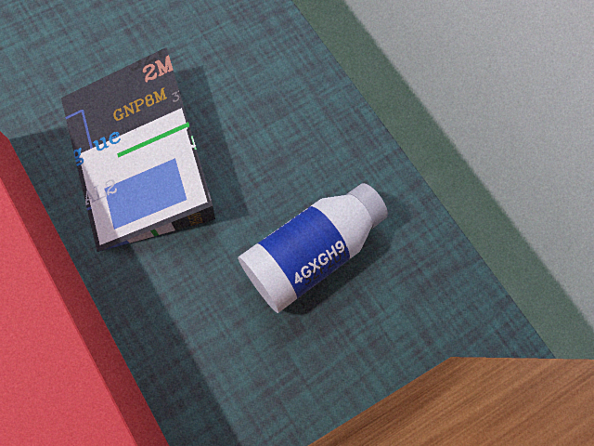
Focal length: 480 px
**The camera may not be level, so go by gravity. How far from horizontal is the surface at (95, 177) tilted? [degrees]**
22 degrees

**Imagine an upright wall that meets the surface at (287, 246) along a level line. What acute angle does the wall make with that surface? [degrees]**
72 degrees

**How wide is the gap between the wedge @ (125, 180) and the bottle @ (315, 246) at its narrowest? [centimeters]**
4 centimeters

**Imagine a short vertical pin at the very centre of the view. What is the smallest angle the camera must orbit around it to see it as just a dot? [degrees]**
16 degrees

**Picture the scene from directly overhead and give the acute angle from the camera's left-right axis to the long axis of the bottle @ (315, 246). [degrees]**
37 degrees

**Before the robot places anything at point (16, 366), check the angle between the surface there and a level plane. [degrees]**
0 degrees

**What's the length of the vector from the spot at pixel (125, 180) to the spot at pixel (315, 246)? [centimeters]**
14 centimeters

